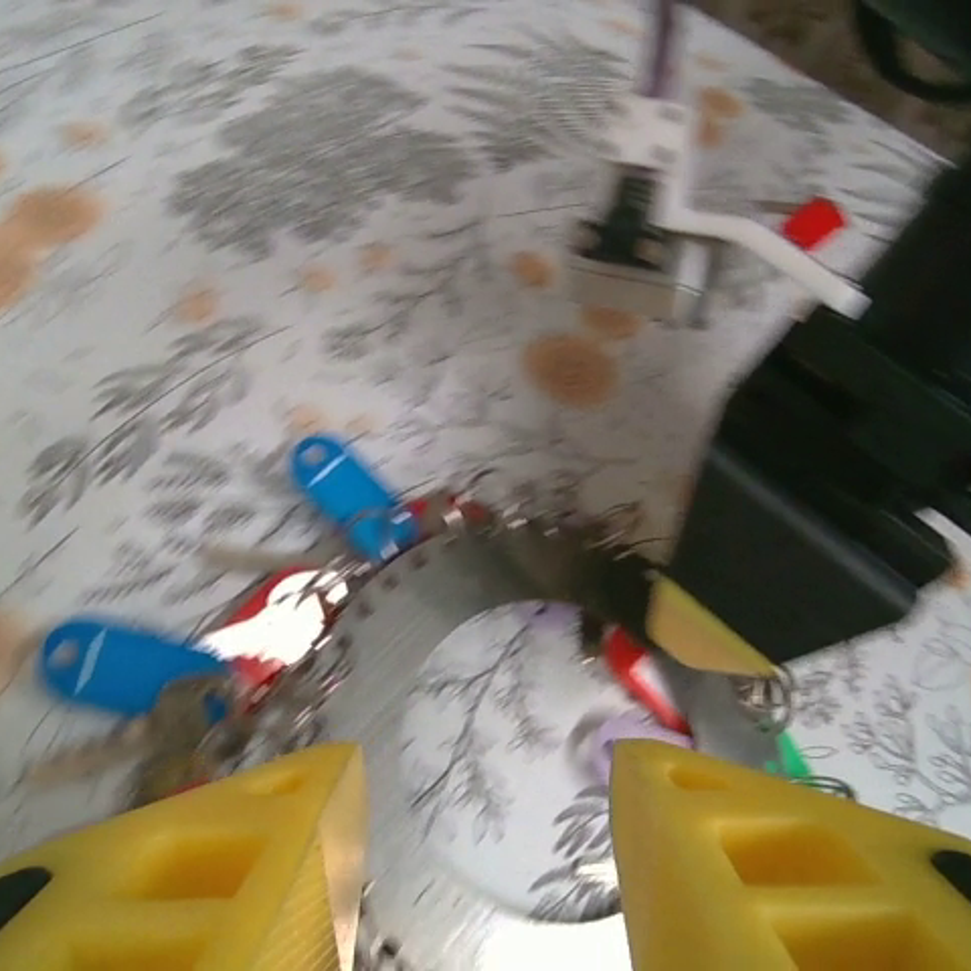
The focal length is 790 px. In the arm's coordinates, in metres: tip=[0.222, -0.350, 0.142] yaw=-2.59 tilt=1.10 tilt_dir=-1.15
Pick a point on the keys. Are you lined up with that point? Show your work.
Keys: at (276, 613)
Going straight down, the gripper lands at: (367, 921)
Error right in the image ~ -0.032 m
Error up in the image ~ 0.077 m
Image right, in the arm's axes = (cos(yaw), sin(yaw)) = (cos(-2.59), sin(-2.59)) = (-0.852, -0.524)
Image up, in the arm's axes = (-sin(yaw), cos(yaw)) = (0.524, -0.852)
Move = error right * image right + error up * image up = -0.032 * (-0.852, -0.524) + 0.077 * (0.524, -0.852) = (0.068, -0.049) m
New position = tip + move = (0.222, -0.350) + (0.068, -0.049) = (0.290, -0.399) m
Distance to move = sqrt(0.068**2 + (-0.049)**2) = 0.084 m
Lined up (within 0.02 m)? 0.084 >= 0.02, so no
